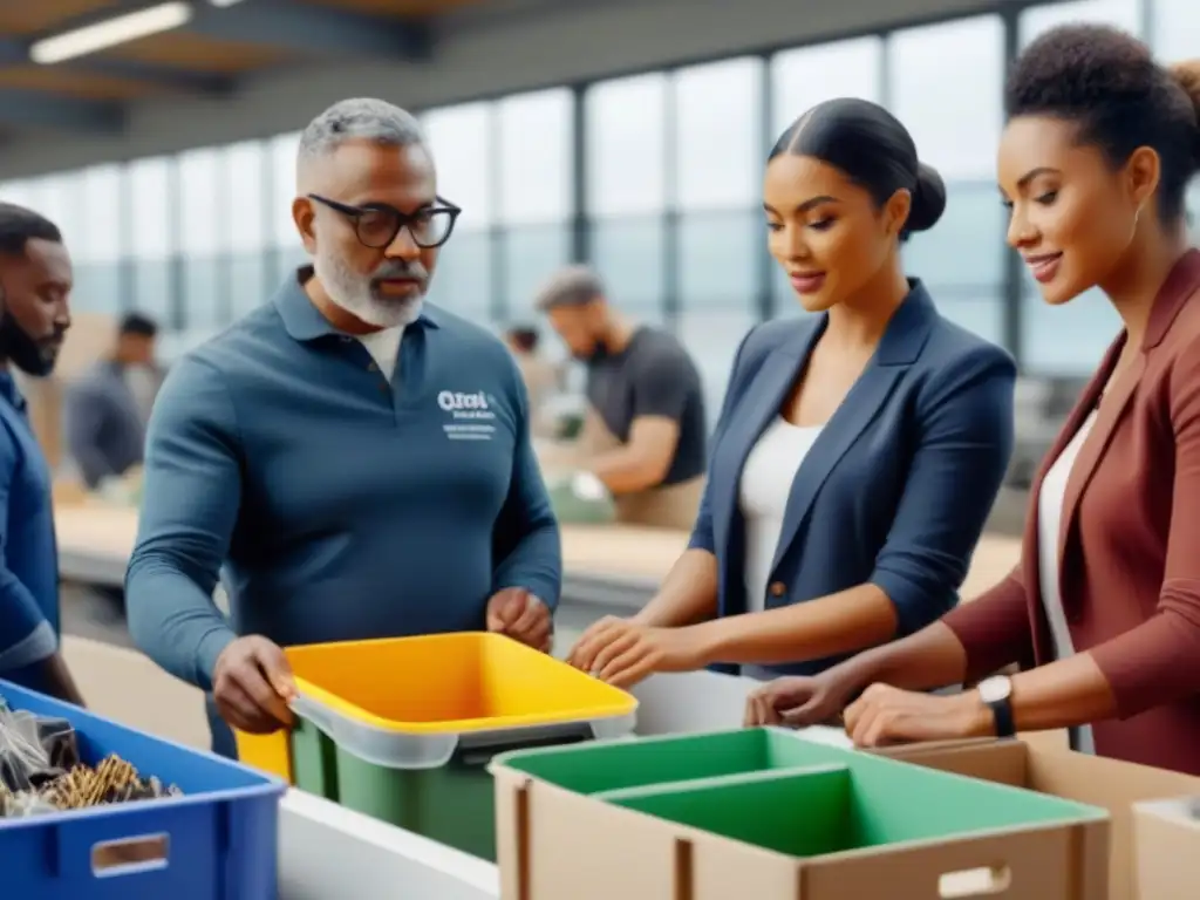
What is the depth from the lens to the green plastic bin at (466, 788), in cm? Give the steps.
Opposite edges: (291, 733), (629, 733)
Actual size across the line of sight ≈ 29.6 cm
Size in pixels = 629 − 291 = 338 px
Focal length ≈ 1600 px
Distance from the camera = focal length × actual size / size in pixels = 1600 × 29.6 / 338 = 140.1 cm
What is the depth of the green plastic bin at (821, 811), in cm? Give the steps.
Opposite edges: (600, 795), (1098, 814)
Actual size across the line of sight ≈ 35.5 cm
Size in pixels = √((1098 − 600)² + (814 − 795)²) = 498 px
Distance from the camera = focal length × actual size / size in pixels = 1600 × 35.5 / 498 = 114.1 cm
